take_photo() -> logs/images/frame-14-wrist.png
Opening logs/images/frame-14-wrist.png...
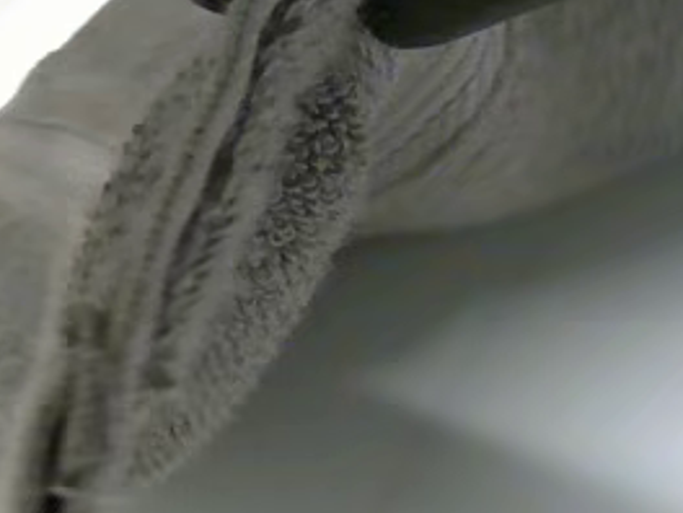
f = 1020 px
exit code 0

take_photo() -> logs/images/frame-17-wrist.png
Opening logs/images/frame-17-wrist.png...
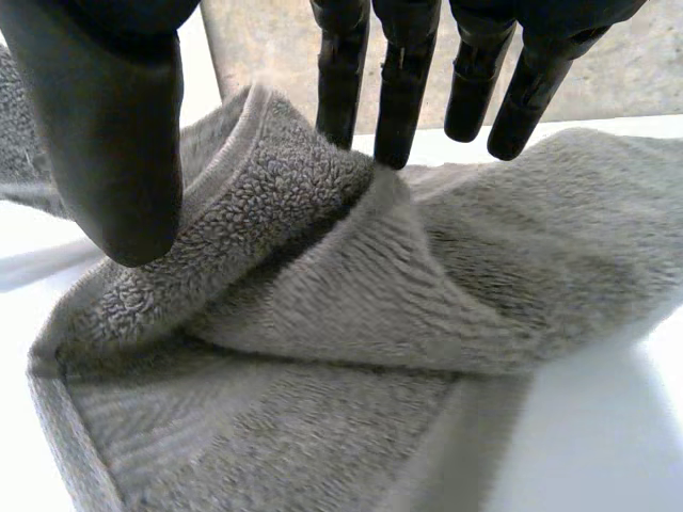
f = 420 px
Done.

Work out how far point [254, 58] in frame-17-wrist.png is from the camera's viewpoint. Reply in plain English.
I'd estimate 82.4cm.
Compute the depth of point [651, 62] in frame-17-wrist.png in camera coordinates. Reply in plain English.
Approximately 51.4cm.
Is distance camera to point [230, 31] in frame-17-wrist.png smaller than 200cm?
yes
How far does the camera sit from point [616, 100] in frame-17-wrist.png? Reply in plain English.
Estimated at 54.7cm.
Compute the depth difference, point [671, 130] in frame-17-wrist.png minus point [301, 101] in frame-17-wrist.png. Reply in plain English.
Approximately -35.4cm.
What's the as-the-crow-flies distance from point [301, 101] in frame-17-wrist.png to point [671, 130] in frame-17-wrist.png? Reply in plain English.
They're about 58.1cm apart.
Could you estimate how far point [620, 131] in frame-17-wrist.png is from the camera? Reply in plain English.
About 48.6cm from the camera.
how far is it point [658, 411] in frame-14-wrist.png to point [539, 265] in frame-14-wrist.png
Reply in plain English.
Around 4.5cm, point to point.
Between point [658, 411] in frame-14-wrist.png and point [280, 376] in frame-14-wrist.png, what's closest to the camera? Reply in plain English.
The nearer one is point [658, 411] in frame-14-wrist.png.
